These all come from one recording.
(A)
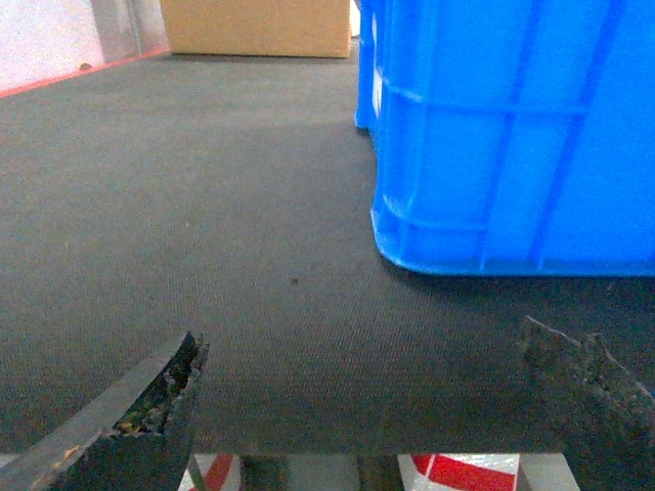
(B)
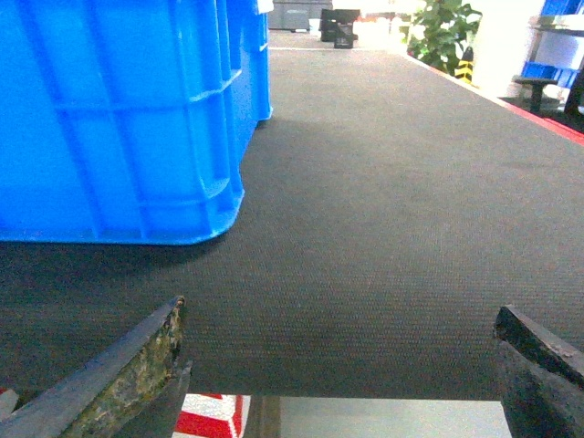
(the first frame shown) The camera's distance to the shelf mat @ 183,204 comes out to 31.2 cm.
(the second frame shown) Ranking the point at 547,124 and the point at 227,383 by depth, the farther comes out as the point at 547,124.
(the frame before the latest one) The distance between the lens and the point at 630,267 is 22.6 cm.
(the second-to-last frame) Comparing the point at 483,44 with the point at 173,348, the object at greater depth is the point at 483,44.
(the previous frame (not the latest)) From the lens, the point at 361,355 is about 19.6 cm away.
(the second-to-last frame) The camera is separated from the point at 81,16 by 85.8 cm.
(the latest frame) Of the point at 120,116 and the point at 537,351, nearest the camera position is the point at 537,351.
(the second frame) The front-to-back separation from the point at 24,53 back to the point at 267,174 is 17.7 cm.
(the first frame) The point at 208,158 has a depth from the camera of 40.4 cm.
